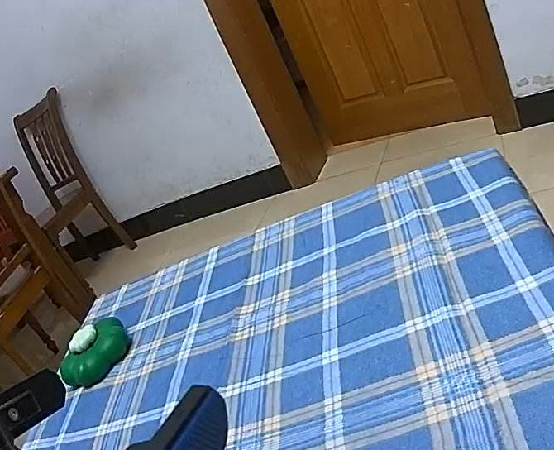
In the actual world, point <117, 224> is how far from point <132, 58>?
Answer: Approximately 0.85 m.
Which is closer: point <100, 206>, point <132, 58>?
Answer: Looks like point <132, 58>.
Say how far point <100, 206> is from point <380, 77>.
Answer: Best guess: 1.48 m.
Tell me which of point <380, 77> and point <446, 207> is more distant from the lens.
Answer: Point <380, 77> is the more distant one.
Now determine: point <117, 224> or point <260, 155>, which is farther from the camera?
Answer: Point <117, 224>, I'd say.
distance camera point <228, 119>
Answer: About 2.13 m.
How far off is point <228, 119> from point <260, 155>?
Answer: I'd say 0.21 m.
